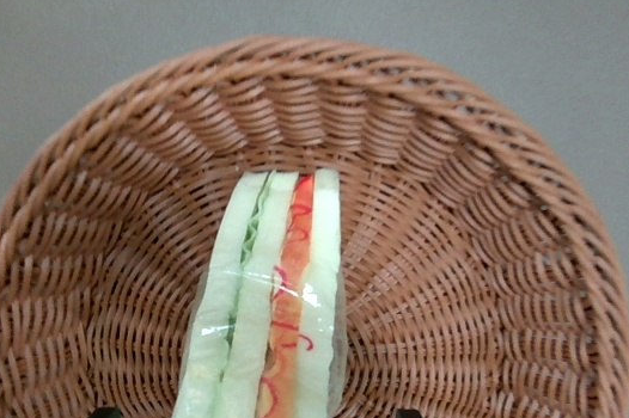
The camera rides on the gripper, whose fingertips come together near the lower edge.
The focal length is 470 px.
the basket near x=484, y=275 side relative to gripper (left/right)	right
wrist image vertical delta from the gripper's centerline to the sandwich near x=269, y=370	up 0.022 m
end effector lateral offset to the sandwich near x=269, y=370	right 0.004 m
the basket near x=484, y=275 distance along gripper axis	0.079 m
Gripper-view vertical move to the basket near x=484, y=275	up
